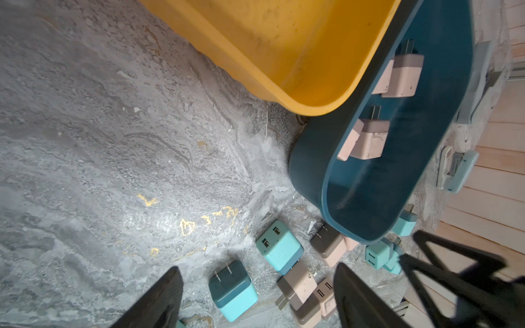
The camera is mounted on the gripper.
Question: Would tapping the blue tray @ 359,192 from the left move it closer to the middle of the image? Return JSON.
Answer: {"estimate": "no"}

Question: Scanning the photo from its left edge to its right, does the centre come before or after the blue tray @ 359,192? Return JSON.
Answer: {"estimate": "before"}

